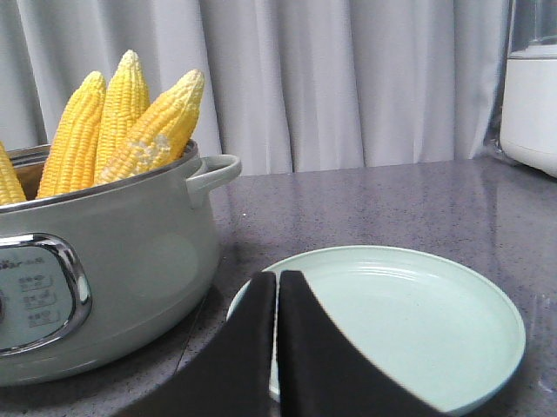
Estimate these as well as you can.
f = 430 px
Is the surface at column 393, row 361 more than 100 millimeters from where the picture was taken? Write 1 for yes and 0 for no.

1

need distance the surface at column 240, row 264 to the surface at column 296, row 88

Approximately 406 millimeters.

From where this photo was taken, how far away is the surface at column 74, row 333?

Approximately 270 millimeters.

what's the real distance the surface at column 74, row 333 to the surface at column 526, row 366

Approximately 286 millimeters.

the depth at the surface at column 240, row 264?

Approximately 454 millimeters.

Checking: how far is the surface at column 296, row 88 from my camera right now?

Approximately 756 millimeters.

